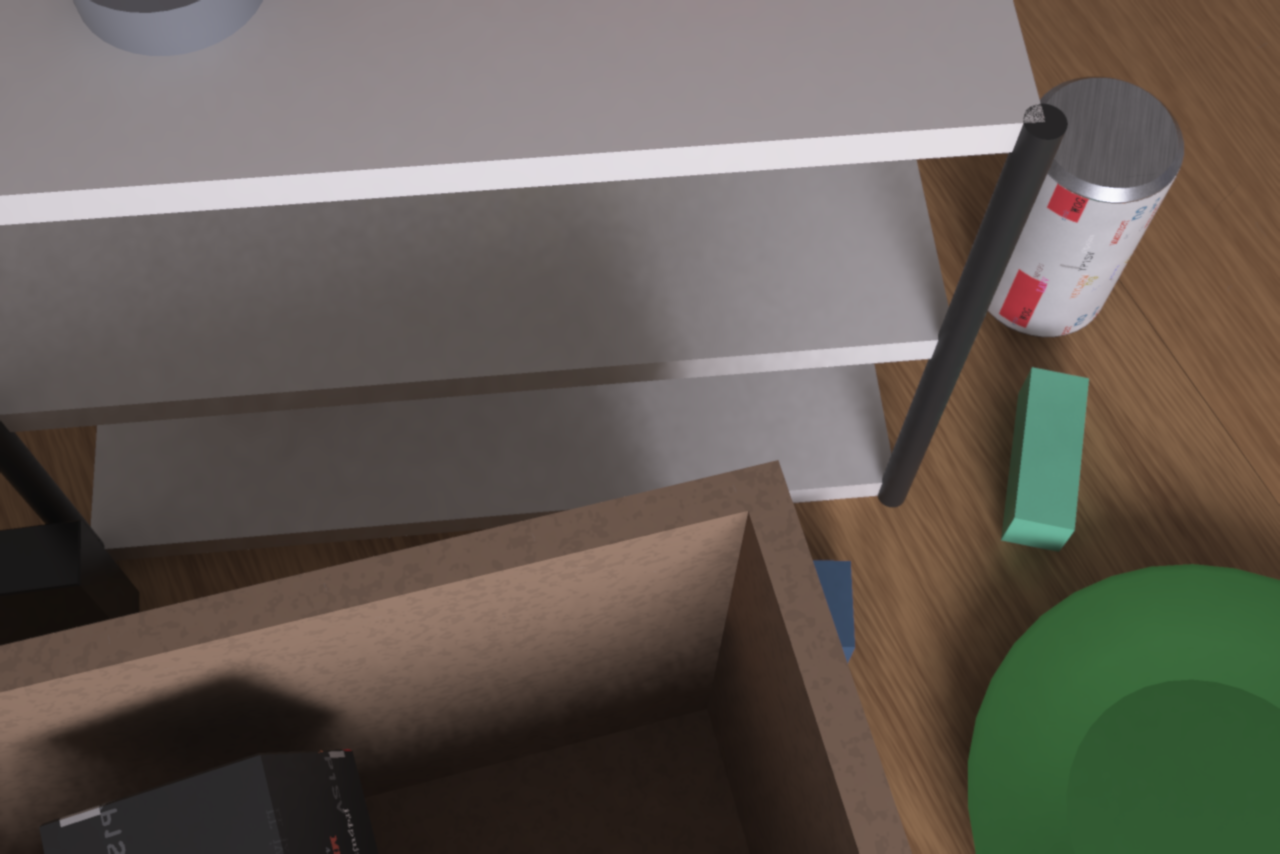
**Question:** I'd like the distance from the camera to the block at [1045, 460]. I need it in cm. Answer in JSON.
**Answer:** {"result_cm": 68.2}

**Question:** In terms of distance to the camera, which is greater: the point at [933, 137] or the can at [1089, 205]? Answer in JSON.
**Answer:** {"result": "can at [1089, 205]"}

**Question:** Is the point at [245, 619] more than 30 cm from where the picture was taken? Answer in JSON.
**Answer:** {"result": true}

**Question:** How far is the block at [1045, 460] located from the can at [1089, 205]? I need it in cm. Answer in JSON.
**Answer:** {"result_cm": 11.7}

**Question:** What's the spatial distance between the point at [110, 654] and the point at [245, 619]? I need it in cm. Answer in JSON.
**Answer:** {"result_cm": 3.9}

